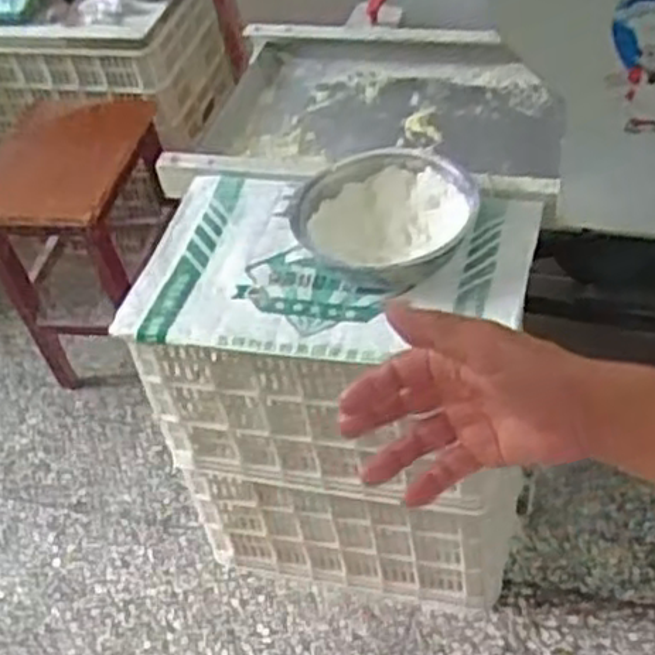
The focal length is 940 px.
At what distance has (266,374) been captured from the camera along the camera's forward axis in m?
1.253

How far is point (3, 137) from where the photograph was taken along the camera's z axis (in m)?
2.117

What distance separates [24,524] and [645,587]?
1131 mm

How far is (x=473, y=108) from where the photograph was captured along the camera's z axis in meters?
1.547

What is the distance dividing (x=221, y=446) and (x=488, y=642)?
537 mm

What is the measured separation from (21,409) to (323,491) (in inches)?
34.73

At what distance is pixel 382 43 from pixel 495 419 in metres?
1.301

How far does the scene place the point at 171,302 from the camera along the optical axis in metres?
1.265

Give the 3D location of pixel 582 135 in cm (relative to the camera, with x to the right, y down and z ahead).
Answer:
(30.1, -22.6, 111.3)

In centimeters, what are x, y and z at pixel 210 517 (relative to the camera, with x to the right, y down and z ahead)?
(-19.2, 31.1, 152.7)

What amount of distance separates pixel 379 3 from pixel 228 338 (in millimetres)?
778

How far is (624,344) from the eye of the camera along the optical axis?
1.653 m

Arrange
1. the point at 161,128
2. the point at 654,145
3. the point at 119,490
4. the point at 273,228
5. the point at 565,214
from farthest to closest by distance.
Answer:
the point at 161,128
the point at 119,490
the point at 273,228
the point at 565,214
the point at 654,145

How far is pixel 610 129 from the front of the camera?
1.080 meters

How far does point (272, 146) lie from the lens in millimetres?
1492

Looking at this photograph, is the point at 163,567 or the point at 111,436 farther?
the point at 111,436

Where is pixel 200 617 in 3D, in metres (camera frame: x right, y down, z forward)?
(-0.218, 0.498, 1.591)

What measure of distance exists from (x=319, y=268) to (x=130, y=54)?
32.15 inches

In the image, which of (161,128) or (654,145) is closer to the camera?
(654,145)

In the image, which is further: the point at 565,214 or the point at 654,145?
the point at 565,214

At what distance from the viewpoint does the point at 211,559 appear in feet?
5.412

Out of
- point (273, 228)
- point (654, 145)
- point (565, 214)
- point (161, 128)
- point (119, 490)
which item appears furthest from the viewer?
point (161, 128)

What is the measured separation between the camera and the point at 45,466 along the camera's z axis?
1.875 m
